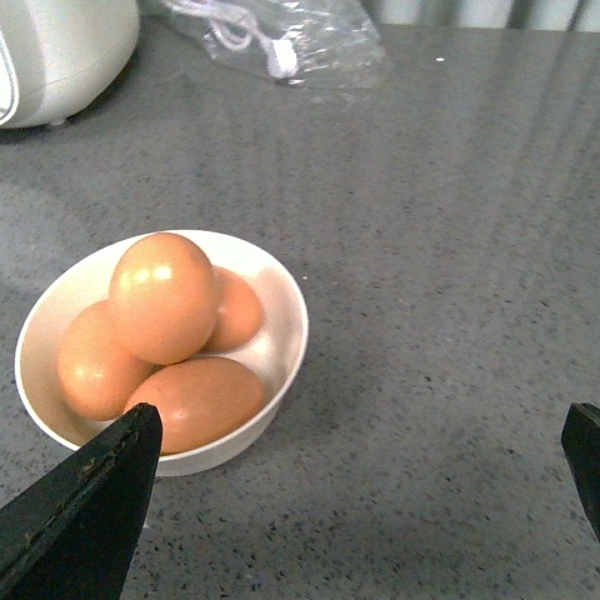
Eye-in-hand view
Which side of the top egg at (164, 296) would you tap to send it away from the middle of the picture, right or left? right
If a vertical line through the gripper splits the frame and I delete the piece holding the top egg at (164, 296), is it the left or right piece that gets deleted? left
